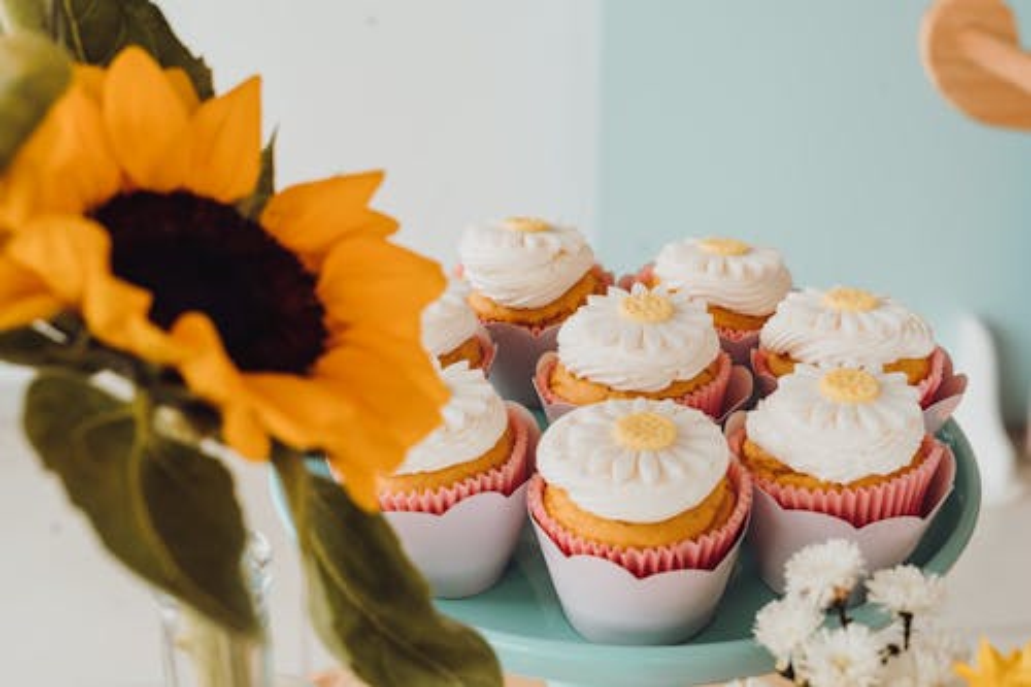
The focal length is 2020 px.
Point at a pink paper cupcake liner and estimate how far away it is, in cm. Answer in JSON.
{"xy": [652, 555], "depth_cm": 70.4}
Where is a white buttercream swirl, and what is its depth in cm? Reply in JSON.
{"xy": [627, 469], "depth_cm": 70.4}
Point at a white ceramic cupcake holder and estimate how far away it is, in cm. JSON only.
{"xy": [823, 527], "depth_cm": 73.2}
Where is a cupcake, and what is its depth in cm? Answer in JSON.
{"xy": [638, 516], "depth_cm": 70.3}
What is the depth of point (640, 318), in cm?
80.8
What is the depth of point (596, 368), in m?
0.80
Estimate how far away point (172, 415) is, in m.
0.44
